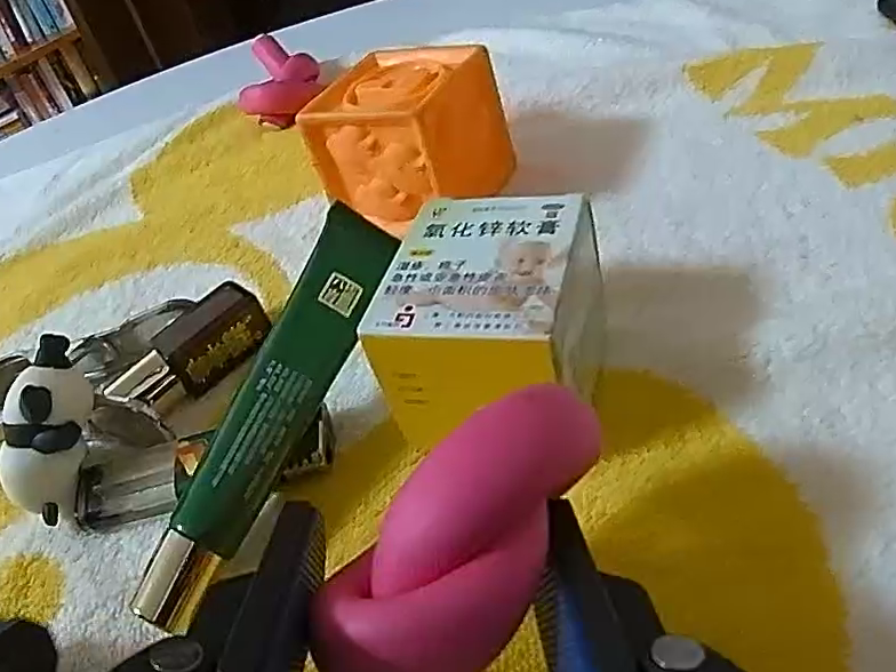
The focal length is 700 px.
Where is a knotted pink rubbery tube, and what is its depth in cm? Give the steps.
Location: (461, 543)
Opposite edges: (367, 550), (515, 633)
Span in the image = sqrt((515 - 367)**2 + (633 - 550)**2) = 170 px
True span ~ 2.4 cm
Depth = focal length * true span / span in the image = 700 * 2.4 / 170 = 9.9 cm
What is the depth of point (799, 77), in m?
0.262
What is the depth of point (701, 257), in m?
0.203
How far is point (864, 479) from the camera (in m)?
0.137
